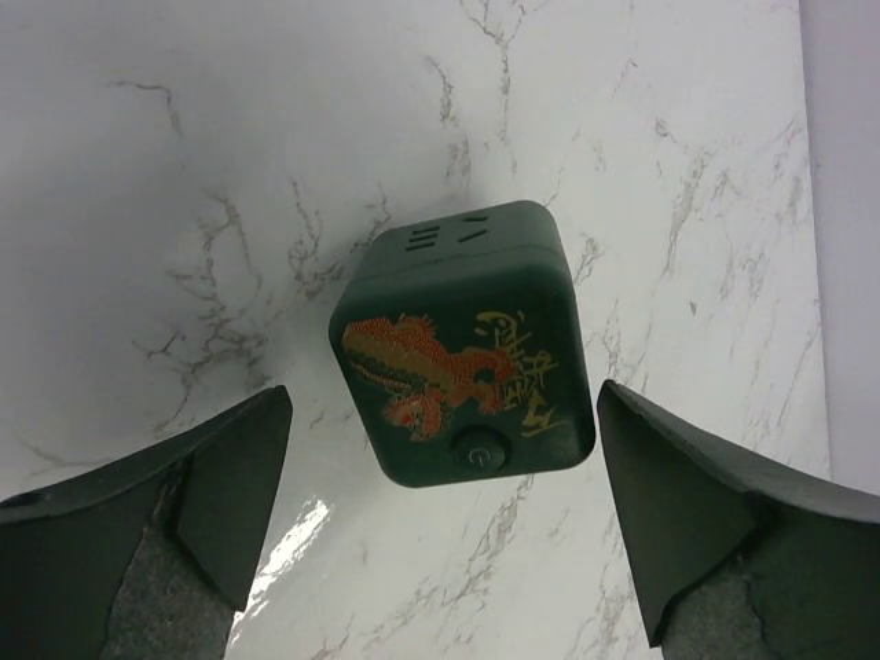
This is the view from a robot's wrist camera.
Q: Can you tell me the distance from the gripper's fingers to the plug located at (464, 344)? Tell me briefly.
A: From the end effector fingertips to the plug located at (464, 344) it is 3.4 centimeters.
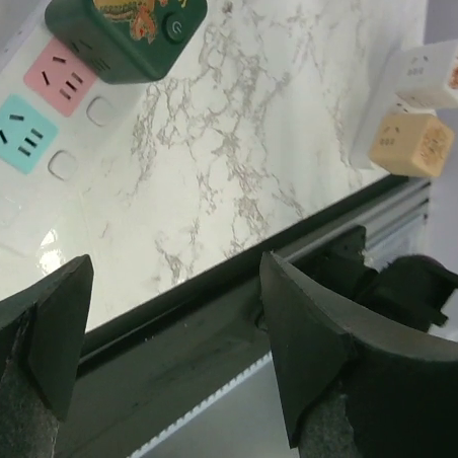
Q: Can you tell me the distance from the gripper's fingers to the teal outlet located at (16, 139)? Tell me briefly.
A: From the end effector fingertips to the teal outlet located at (16, 139) it is 13.3 centimeters.
